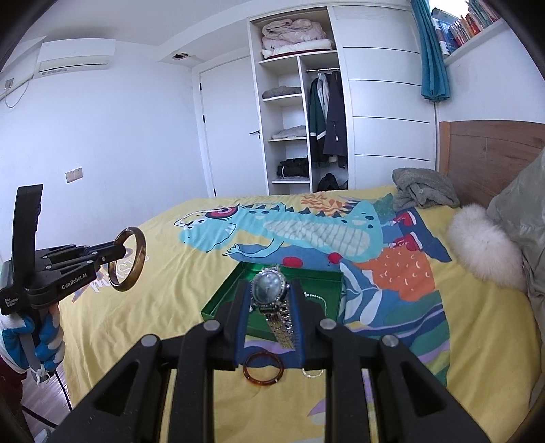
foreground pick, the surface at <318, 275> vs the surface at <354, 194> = surface at <318, 275>
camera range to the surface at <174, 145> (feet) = 7.1
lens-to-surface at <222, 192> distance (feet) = 9.0
